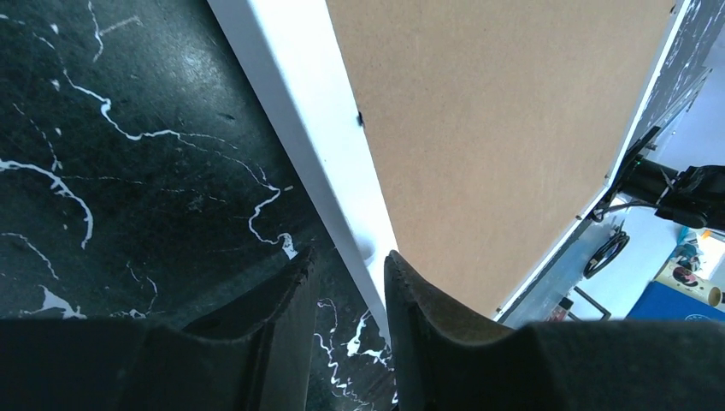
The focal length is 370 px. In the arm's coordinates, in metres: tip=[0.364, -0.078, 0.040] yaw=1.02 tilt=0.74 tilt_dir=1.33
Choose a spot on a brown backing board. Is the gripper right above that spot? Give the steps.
Brown backing board: pixel (497, 83)
Spot straight below the gripper: (348, 252)
Offset right in the image ≈ 0.097 m
Offset up in the image ≈ 0.045 m
Image right, in the arm's axes = (cos(yaw), sin(yaw)) = (cos(1.02), sin(1.02)) = (0.523, 0.852)
Image up, in the arm's axes = (-sin(yaw), cos(yaw)) = (-0.852, 0.523)
Move = offset right * image right + offset up * image up = 0.097 * (0.523, 0.852) + 0.045 * (-0.852, 0.523) = (0.012, 0.106) m
Goal = tip + move = (0.364, -0.078) + (0.012, 0.106) = (0.376, 0.028) m
Length of the move = sqrt(0.012^2 + 0.106^2) = 0.107 m
Lined up (within 0.02 m)? 0.107 >= 0.02, so no
